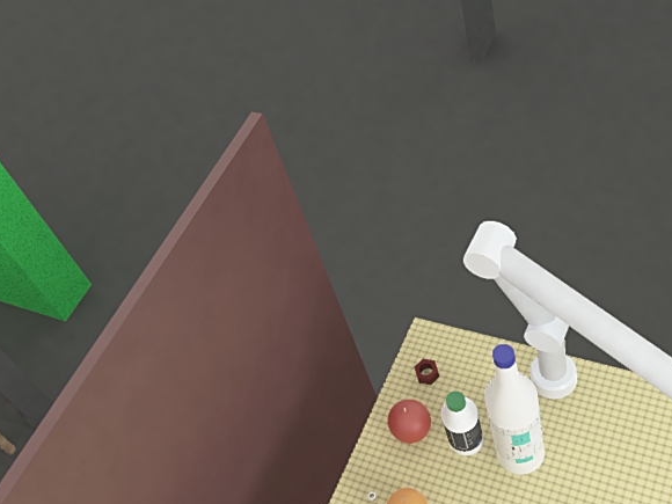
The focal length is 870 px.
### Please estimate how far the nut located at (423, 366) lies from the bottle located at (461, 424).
0.20 meters

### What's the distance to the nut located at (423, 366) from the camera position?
1.54 meters

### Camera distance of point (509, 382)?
1.21 meters

